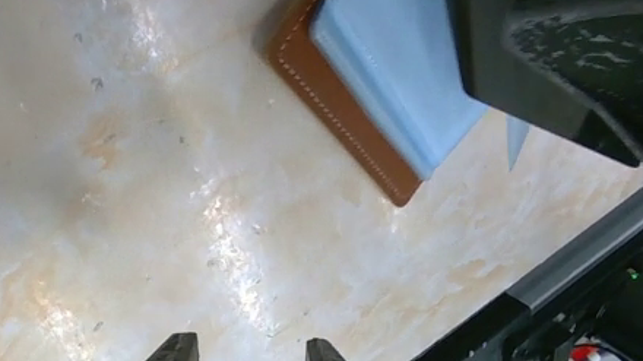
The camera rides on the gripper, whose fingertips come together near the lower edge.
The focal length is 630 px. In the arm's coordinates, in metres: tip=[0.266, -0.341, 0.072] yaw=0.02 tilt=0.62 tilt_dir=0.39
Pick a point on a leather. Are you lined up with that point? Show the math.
Leather: pixel (298, 62)
Spot straight below the gripper: (140, 239)
Gap right in the picture ≈ 0.050 m
Gap up in the picture ≈ 0.045 m
Picture right, in the arm's axes = (cos(yaw), sin(yaw)) = (cos(0.02), sin(0.02)) = (1.000, 0.020)
Picture up, in the arm's axes = (-sin(yaw), cos(yaw)) = (-0.020, 1.000)
Move = gap right × picture right + gap up × picture up = 0.050 × (1.000, 0.020) + 0.045 × (-0.020, 1.000) = (0.049, 0.046) m
Goal = tip + move = (0.266, -0.341) + (0.049, 0.046) = (0.315, -0.295) m
Length of the move = √(0.049² + 0.046²) = 0.067 m
Lined up (within 0.02 m)? 0.067 ≥ 0.02, so no
